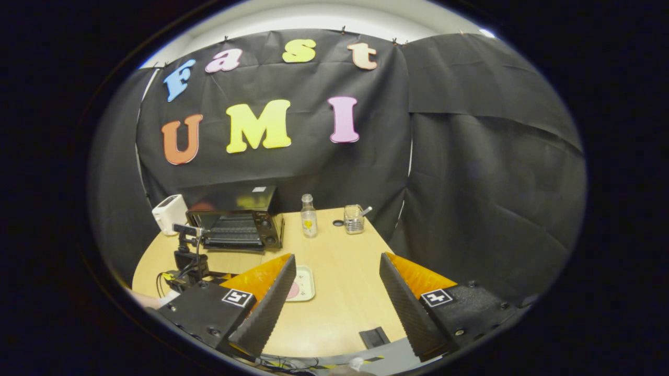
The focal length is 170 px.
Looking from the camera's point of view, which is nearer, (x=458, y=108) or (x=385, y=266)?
(x=385, y=266)

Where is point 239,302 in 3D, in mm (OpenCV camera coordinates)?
(-49, 64, 57)

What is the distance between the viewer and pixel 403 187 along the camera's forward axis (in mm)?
1070

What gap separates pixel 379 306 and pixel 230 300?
0.443m

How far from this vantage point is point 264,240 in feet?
1.814

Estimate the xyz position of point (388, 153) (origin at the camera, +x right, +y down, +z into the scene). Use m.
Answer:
(0.331, -0.271, 0.981)

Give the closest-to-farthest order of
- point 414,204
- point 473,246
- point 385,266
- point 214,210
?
point 385,266 < point 214,210 < point 473,246 < point 414,204

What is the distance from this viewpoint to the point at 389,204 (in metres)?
1.091

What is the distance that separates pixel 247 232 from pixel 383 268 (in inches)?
26.16

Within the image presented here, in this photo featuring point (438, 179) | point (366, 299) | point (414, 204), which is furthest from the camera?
point (414, 204)

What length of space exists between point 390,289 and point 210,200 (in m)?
0.785

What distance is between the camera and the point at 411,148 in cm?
100.2

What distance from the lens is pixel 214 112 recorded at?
0.689 meters

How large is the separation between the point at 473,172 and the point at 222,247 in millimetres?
1172

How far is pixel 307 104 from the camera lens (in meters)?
0.824

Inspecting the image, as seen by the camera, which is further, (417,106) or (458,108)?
(417,106)

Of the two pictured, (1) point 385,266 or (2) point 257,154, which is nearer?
(1) point 385,266

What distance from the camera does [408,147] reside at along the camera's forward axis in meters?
0.988

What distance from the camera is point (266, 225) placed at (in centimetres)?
53.3

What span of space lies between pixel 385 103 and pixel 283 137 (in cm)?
67.7

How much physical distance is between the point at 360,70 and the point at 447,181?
3.085 ft

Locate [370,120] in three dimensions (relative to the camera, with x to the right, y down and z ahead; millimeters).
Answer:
(215, -489, 913)

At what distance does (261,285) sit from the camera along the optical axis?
8.6 cm
